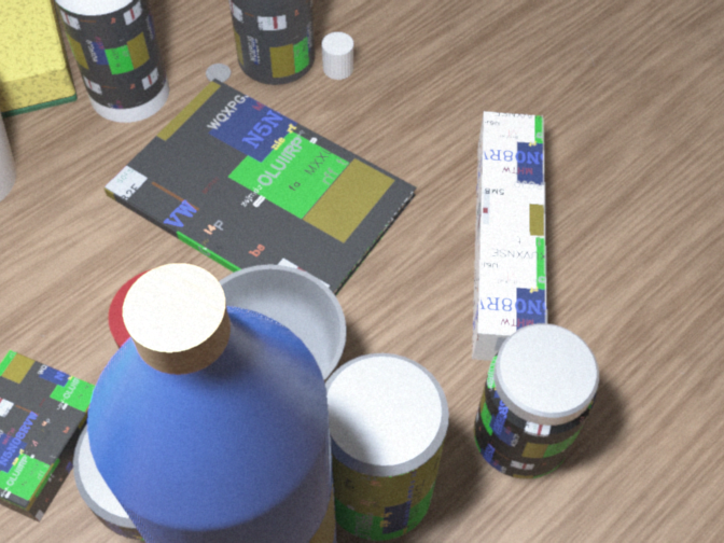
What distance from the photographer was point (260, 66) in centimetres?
71.9

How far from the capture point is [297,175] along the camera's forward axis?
684 millimetres

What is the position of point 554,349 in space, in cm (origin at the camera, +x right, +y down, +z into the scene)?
(10.5, 4.3, 51.4)

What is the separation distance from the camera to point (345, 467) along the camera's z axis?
0.462 meters

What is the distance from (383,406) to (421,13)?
1.385ft

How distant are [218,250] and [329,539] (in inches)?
10.19

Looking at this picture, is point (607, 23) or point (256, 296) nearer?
point (256, 296)

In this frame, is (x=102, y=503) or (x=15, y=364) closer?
(x=102, y=503)

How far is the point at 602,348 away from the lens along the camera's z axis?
625 mm

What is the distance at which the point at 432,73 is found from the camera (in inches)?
29.51

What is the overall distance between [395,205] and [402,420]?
23.7 cm

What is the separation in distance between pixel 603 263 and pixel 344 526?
26.0 centimetres

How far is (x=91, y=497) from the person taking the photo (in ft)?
1.758

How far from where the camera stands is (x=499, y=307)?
596mm

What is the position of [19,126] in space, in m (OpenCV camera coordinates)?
(-0.257, -0.109, 0.718)

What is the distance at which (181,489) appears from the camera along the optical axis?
12.59 inches
